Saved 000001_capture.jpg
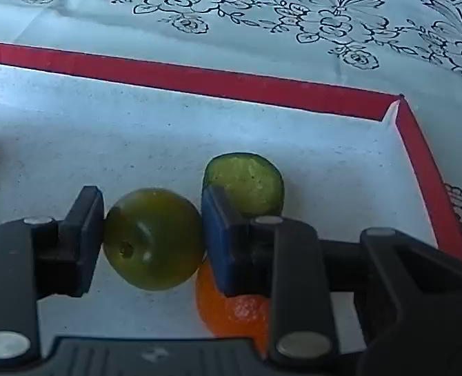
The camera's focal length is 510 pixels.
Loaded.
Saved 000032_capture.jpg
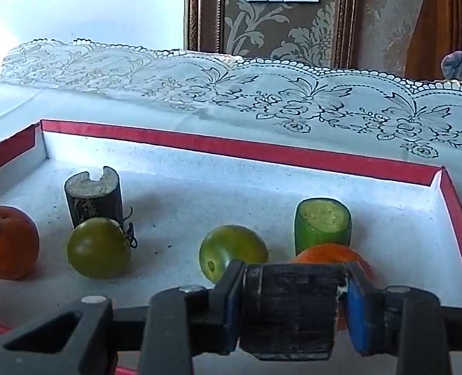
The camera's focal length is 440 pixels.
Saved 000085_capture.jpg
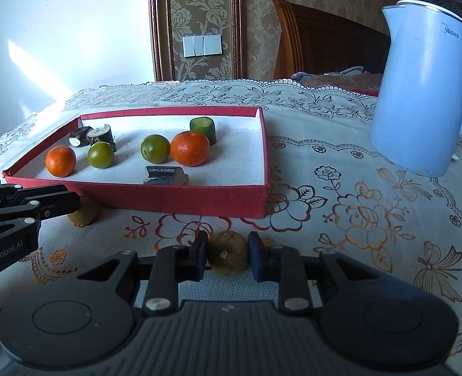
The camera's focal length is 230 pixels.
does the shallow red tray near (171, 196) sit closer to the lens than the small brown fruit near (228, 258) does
no
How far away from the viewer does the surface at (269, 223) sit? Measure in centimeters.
18.9 cm
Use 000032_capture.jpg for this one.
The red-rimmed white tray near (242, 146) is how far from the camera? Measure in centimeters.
30.6 cm
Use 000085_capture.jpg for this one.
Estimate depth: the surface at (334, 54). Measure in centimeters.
114.7 cm
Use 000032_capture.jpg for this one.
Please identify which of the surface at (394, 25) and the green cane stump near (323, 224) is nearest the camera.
the green cane stump near (323, 224)
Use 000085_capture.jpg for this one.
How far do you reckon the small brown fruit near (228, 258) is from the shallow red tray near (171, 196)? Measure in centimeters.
8.1 cm
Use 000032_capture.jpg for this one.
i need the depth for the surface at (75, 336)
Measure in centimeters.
7.5 cm
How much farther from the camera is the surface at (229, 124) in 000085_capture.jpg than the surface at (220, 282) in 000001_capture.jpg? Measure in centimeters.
22.0 cm
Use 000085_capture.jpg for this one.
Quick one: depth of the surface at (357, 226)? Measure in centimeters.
18.0 cm
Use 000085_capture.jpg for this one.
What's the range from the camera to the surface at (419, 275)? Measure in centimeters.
13.2 cm
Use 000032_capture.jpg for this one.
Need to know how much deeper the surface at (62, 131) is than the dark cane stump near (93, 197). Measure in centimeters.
8.8 cm
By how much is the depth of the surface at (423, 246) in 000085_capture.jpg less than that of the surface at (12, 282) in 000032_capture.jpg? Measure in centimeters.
7.5 cm
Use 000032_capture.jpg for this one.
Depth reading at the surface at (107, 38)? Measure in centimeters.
85.6 cm
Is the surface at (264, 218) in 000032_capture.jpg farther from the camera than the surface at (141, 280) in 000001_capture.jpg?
yes
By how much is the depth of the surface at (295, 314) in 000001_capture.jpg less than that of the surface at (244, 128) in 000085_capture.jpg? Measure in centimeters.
25.8 cm
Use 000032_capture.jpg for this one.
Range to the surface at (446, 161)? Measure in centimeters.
35.2 cm
